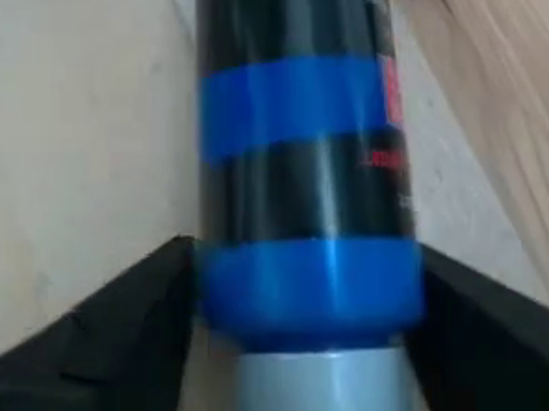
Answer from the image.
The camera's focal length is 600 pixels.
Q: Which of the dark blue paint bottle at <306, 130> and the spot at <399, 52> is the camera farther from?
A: The spot at <399, 52>
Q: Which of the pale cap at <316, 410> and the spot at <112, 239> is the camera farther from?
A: The spot at <112, 239>
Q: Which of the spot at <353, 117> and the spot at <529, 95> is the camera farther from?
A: The spot at <529, 95>
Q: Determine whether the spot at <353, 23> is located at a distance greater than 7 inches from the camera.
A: No
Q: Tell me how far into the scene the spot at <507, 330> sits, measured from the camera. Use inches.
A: 2.9 inches
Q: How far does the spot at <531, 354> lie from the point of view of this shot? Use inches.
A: 2.7 inches
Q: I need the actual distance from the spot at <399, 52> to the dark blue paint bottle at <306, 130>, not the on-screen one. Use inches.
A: 1.7 inches
